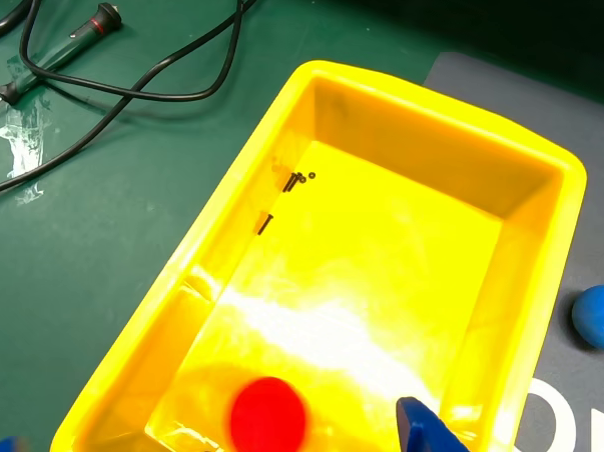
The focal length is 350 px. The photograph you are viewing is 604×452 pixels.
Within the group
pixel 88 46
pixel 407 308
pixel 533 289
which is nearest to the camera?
pixel 533 289

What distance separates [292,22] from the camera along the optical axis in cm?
29.1

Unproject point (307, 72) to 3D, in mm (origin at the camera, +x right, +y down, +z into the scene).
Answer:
(3, -88, 202)

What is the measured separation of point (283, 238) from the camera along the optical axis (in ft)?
0.73

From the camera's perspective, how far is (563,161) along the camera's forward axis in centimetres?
17.5

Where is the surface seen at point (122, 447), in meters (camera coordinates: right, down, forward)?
(-0.086, 0.106, 0.162)

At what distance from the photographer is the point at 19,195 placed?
9.52 inches

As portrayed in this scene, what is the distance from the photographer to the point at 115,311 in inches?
8.29

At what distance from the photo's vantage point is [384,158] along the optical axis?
0.761 ft

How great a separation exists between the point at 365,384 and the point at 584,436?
0.386 ft

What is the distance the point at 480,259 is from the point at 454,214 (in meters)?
0.03

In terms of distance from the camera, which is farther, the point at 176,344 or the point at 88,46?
the point at 88,46

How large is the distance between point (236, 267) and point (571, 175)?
18.5 centimetres

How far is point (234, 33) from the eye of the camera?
0.28 metres

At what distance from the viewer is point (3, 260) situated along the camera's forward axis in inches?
8.86

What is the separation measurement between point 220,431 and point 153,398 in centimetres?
4.0

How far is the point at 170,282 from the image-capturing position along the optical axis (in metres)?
0.16

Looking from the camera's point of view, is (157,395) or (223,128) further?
(223,128)

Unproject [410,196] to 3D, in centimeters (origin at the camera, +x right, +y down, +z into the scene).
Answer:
(7.1, -1.9, 23.2)

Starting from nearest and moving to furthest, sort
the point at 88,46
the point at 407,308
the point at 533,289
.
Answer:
the point at 533,289 < the point at 407,308 < the point at 88,46

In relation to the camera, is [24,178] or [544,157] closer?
[544,157]

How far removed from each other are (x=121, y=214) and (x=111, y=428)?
0.13 meters

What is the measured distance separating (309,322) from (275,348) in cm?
2.4
